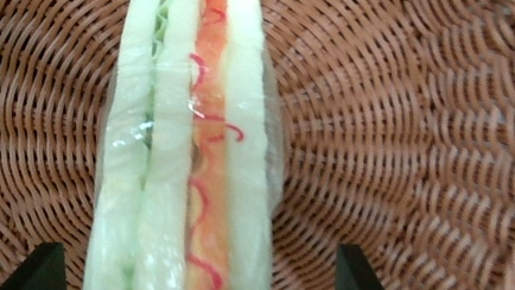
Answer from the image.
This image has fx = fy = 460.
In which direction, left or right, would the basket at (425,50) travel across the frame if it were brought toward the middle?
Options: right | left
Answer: left
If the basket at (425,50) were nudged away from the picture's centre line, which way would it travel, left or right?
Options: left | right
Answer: right
